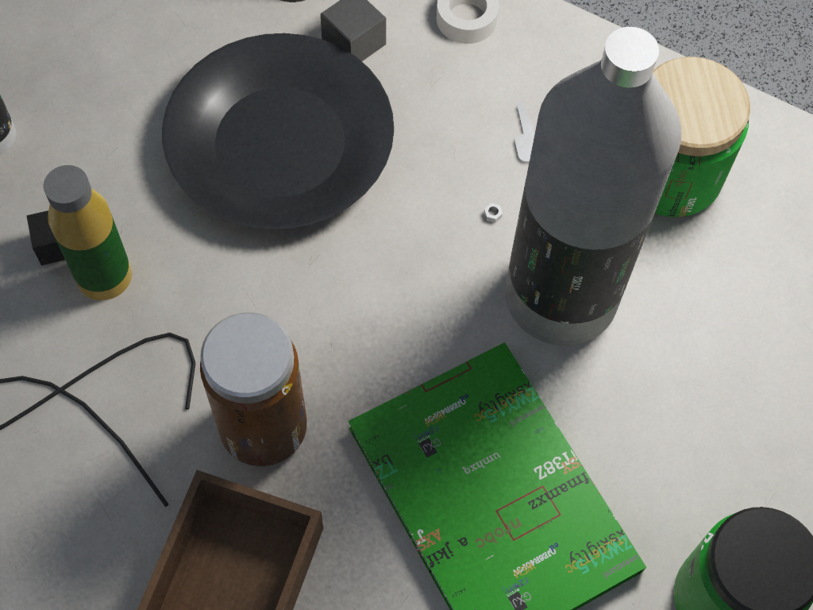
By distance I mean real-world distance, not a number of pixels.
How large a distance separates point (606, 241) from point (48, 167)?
469 mm

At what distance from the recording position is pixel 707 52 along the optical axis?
6.365 feet

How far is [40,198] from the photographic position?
3.413 feet

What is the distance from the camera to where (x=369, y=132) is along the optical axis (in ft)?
3.465

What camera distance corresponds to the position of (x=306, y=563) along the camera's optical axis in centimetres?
89.8

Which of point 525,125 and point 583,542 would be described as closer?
point 583,542

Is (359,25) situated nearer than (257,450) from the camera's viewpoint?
No

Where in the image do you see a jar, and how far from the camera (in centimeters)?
(254, 388), 82.8 centimeters

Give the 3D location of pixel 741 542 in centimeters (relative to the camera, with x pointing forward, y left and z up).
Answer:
(82.2, -20.9, -14.8)

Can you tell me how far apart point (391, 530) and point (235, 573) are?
0.113 m

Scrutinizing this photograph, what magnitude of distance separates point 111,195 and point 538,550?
17.10 inches

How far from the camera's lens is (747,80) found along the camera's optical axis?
6.298 ft

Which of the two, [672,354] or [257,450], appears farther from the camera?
[672,354]

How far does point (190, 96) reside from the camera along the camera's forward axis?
1.063m

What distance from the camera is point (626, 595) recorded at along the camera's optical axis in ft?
2.998

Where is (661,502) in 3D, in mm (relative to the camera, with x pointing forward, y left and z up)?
(943, -183, -141)

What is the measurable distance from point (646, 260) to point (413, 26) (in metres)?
0.287

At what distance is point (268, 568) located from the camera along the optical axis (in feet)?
2.999
